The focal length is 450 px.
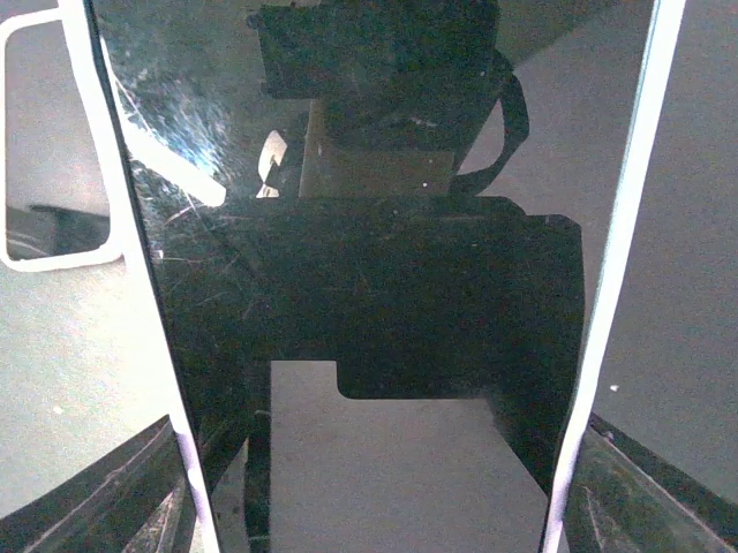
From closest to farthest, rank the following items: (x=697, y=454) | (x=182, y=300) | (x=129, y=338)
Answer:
1. (x=182, y=300)
2. (x=697, y=454)
3. (x=129, y=338)

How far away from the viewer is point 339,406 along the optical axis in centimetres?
8.0

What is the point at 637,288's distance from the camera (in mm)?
220

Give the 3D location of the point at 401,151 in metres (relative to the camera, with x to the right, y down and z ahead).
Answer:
(0.006, -0.020, 0.070)

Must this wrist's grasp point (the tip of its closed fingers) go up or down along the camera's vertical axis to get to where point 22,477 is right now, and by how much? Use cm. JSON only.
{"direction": "down", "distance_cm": 7.8}

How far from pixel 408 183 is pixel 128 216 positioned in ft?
0.137

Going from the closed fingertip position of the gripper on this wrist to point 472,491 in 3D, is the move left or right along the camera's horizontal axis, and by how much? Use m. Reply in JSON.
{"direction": "right", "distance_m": 0.018}

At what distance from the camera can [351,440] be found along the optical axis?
82 mm

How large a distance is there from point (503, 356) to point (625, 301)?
0.175 m

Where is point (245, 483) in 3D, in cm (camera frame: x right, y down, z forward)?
(-2.2, 3.8, 8.3)

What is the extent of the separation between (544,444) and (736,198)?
21.4cm

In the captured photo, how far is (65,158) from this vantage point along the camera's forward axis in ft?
0.833

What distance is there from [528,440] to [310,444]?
0.040 metres

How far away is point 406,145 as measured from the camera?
69 mm

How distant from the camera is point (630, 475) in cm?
6.6

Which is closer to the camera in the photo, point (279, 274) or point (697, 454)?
point (279, 274)

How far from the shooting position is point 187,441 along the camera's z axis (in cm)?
8.3

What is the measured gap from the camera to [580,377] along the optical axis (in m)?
0.076

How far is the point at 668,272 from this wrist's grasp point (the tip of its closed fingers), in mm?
195

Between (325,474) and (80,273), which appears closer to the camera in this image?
(325,474)

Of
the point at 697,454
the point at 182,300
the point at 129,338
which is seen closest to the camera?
the point at 182,300

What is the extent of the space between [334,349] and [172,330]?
2.7 centimetres

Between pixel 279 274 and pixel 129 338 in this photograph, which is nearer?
pixel 279 274

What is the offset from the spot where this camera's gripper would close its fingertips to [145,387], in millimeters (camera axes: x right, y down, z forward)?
(-122, 27, 150)

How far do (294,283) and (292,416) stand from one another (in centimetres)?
2.4

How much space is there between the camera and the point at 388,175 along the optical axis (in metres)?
0.072

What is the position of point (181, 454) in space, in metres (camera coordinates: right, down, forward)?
(-0.034, 0.032, 0.082)
